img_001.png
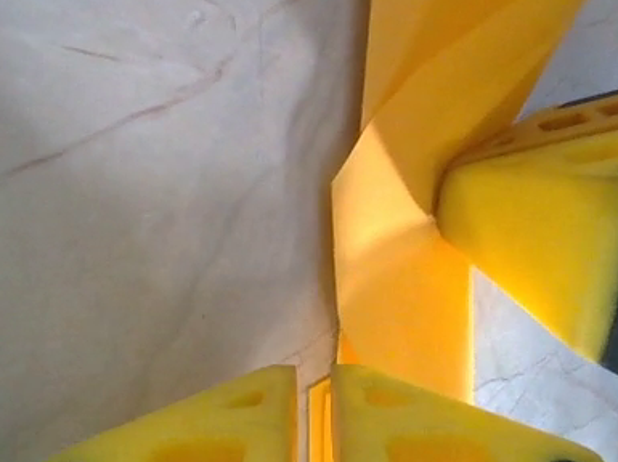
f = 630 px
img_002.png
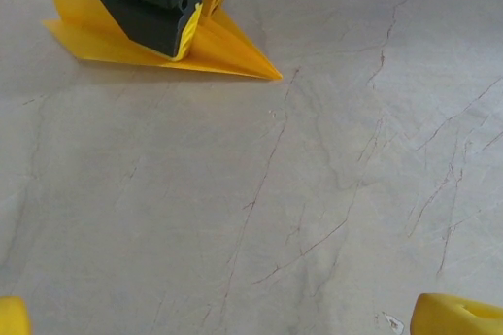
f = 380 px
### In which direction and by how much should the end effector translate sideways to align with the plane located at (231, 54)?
10 millimeters right

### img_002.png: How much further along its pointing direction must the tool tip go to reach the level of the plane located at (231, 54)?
194 millimeters

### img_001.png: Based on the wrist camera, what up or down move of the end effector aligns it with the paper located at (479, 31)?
41 millimeters up

